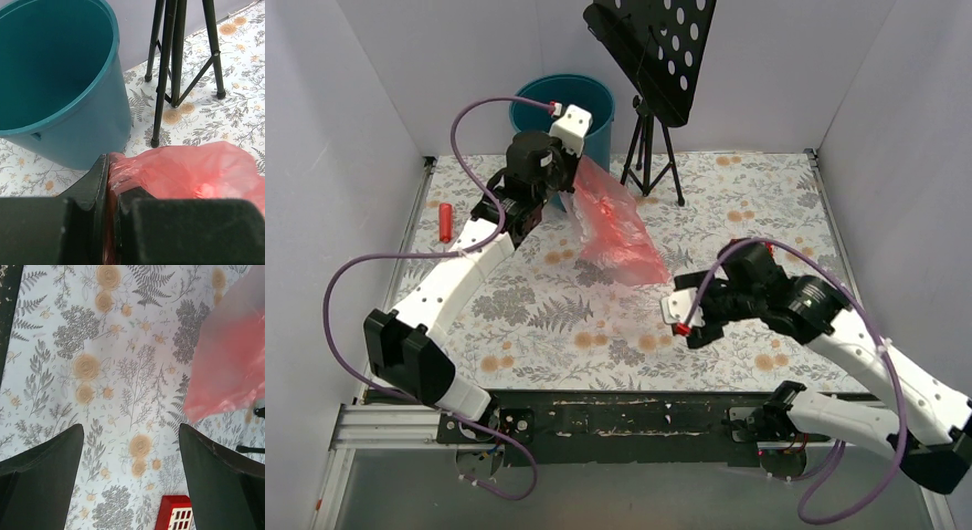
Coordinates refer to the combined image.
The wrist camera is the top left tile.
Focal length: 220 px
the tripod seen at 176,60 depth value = 37 cm
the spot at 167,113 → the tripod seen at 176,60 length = 16 cm
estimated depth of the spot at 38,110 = 44 cm
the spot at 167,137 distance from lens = 49 cm
